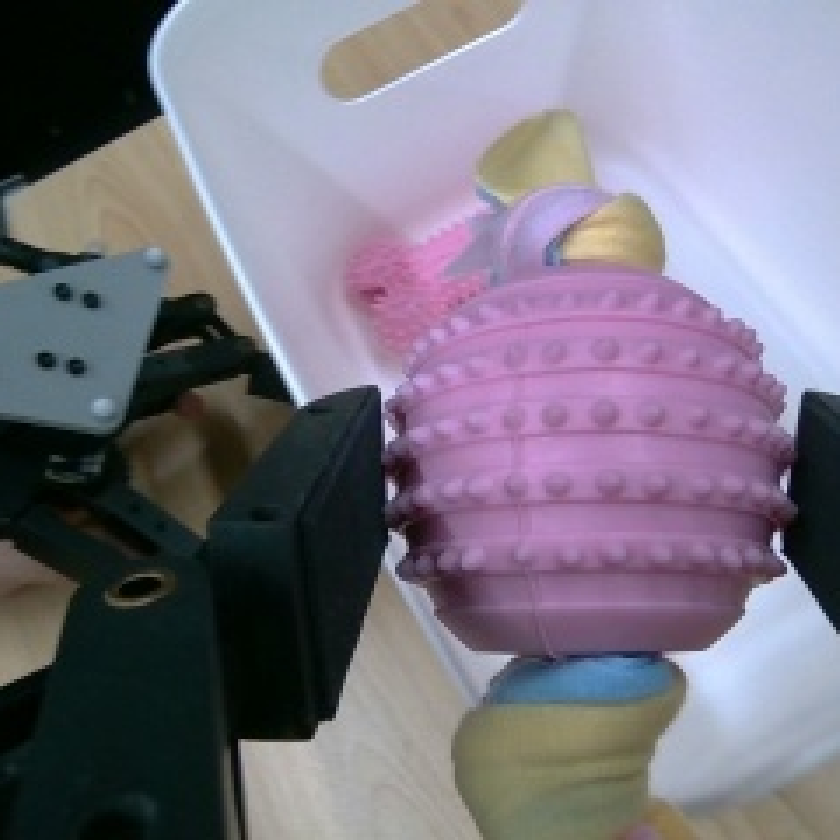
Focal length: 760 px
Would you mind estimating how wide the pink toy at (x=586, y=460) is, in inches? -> Roughly 2.0 in
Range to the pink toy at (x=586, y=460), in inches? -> Roughly 3.3 in
